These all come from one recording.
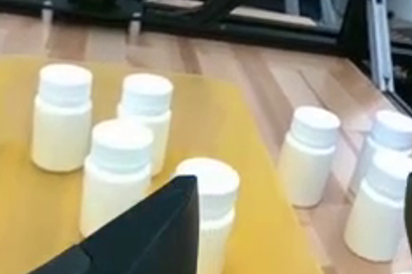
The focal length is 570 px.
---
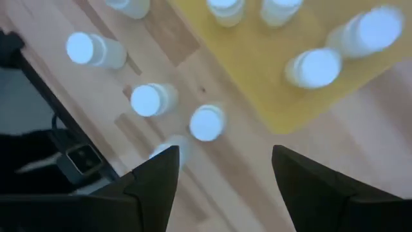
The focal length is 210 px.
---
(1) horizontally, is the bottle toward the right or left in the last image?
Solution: left
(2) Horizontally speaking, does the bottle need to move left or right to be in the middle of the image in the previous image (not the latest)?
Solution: right
